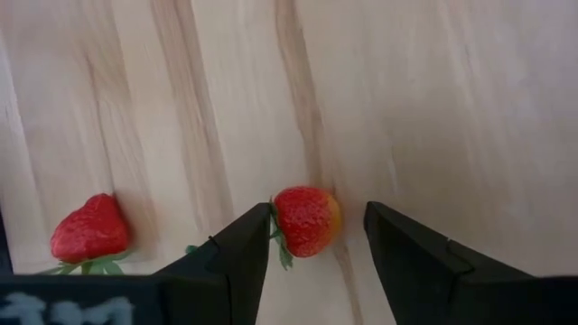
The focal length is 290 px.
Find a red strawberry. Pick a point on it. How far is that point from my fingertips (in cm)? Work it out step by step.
Where the fingertips would meet: at (319, 213), depth ≈ 10.9 cm
Red strawberry: at (91, 236), depth ≈ 14.0 cm
Forward = object depth - fingertip depth = 14.0 - 10.9 = 3.1 cm
Right of the fingertips ≈ -10.7 cm
Down from the fingertips ≈ 1.6 cm
Total distance = √(forward² + right² + down²) = √(3.1² + (-10.7)² + 1.6²) = 11.3 cm
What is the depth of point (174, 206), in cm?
14.4
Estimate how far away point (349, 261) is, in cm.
11.6
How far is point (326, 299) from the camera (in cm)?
12.1
